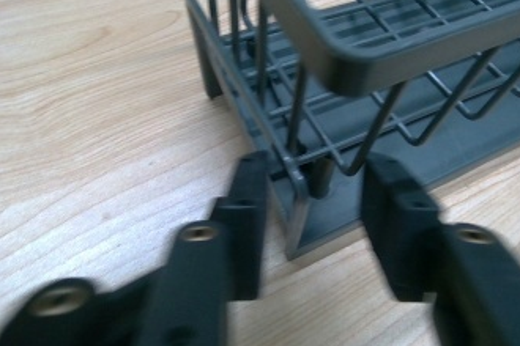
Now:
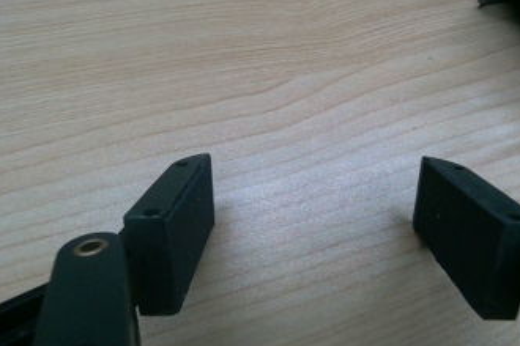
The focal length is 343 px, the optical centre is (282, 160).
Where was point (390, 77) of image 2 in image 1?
[107, 192]
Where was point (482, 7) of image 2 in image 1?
[213, 98]
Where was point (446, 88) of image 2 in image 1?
[159, 195]
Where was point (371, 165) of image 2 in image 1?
hidden
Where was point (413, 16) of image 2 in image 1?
[146, 117]
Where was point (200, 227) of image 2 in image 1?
on the gripper
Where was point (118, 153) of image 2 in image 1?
out of view
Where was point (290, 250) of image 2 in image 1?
out of view
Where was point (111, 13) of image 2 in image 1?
out of view
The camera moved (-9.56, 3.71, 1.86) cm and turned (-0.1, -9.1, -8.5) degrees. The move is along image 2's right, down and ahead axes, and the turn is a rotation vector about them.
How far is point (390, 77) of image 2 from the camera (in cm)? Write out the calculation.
Match in image 1: (107, 192)
Lens distortion: small
Corrected for the turn = (107, 192) rotated by (0.1, 9.1, 8.5) degrees = (168, 169)
Shift in x = 168 - 390 = -222 px
Pixels from centre = 168 - 282 = -114 px
Depth = (focal length * move right - pixels from centre * move ahead) / shift = (343 * (-9.56) - (-114) * 1.86) / (-222) = (-3279.08 - (-212.04)) / (-222) = -3067.04 / (-222) = 13.8 cm
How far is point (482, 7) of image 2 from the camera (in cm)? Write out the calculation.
Match in image 1: (213, 98)
Lens distortion: small
Corrected for the turn = (213, 98) rotated by (0.1, 9.1, 8.5) degrees = (278, 93)
Shift in x = 278 - 482 = -204 px
Pixels from centre = 278 - 282 = -4 px
Depth = (focal length * move right - pixels from centre * move ahead) / shift = (343 * (-9.56) - (-4) * 1.86) / (-204) = (-3279.08 - (-7.44)) / (-204) = -3271.64 / (-204) = 16.0 cm
